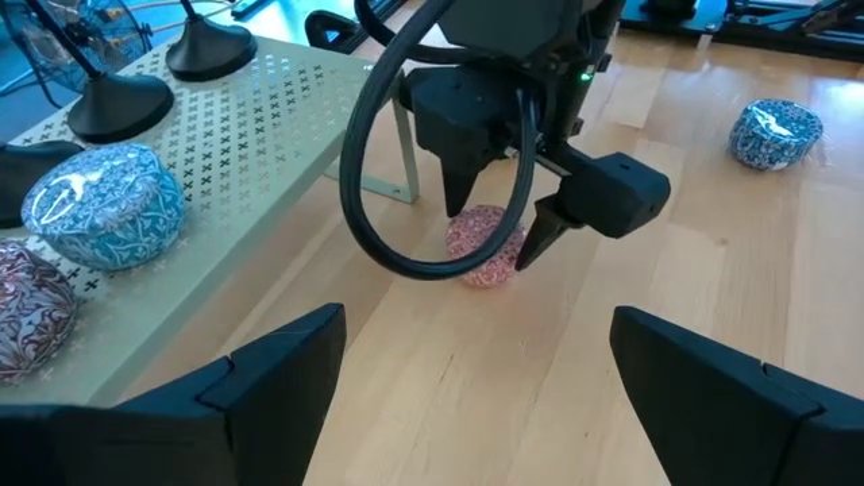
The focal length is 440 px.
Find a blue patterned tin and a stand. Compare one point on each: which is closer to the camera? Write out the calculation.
Blue patterned tin: pixel (103, 209), depth ≈ 19.5 cm
Stand: pixel (213, 49), depth ≈ 32.0 cm
Comparison: 19.5 < 32.0
Answer: blue patterned tin
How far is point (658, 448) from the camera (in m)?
0.088
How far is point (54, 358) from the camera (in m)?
0.193
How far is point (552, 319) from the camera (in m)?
0.336
